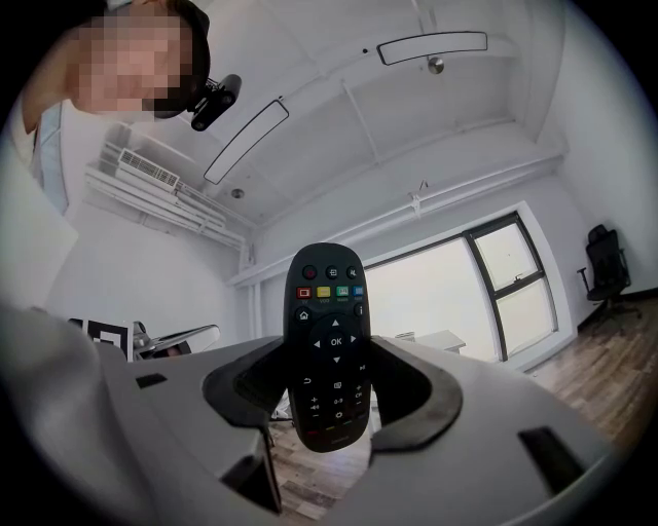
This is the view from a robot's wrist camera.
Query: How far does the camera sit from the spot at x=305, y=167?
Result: about 2.09 m
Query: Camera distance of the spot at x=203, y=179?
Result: about 1.82 m
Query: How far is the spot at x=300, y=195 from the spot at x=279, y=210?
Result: about 0.53 m
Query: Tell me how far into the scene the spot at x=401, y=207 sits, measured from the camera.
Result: about 1.34 m
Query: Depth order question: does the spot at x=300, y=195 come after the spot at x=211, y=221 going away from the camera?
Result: yep
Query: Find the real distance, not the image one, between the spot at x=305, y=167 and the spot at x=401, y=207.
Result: about 1.55 m
